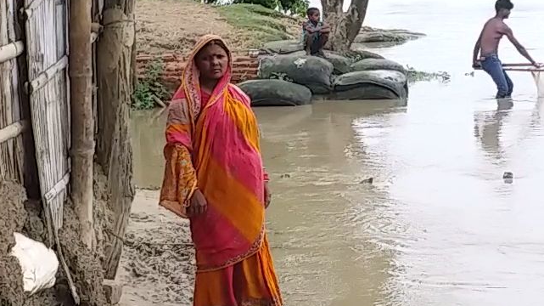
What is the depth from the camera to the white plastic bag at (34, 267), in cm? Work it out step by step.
Opposite edges: (28, 237), (28, 294)
Real span parallel to the image plane ≈ 21.1 cm
Span in the image = 294 − 237 = 57 px
Focal length ≈ 1190 px
Depth = focal length × real span / span in the image = 1190 × 21.1 / 57 = 440.5 cm
